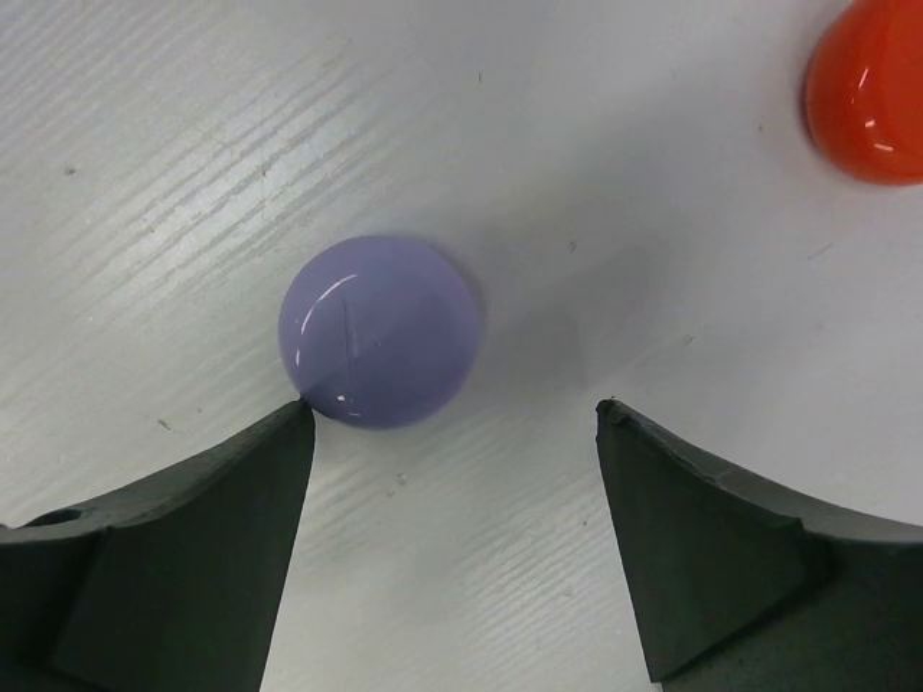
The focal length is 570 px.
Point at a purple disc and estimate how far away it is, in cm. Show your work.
Pixel: (380, 320)
Endpoints: (279, 332), (479, 332)
Apparent size = 479 − 279 = 200 px
Physical size ≈ 5.1 cm
Depth = focal length × physical size ÷ apparent size = 570 × 5.1 ÷ 200 = 14.5 cm
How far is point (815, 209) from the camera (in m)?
0.152
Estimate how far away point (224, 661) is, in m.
0.093
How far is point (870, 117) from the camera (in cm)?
13.0
